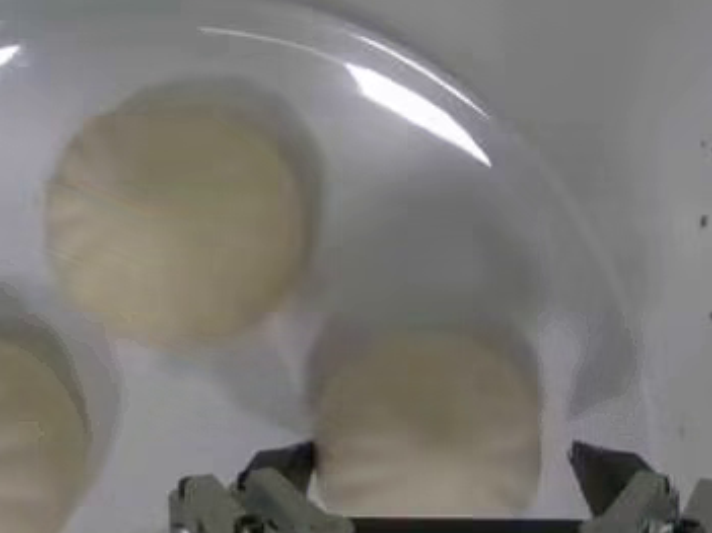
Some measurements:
### Find the depth of point (90,339). [inches] Return JSON.
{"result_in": 9.2}

### Find the depth of point (161,268). [inches] Return JSON.
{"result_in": 8.4}

### Find the depth of point (319,209). [inches] Return JSON.
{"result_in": 9.6}

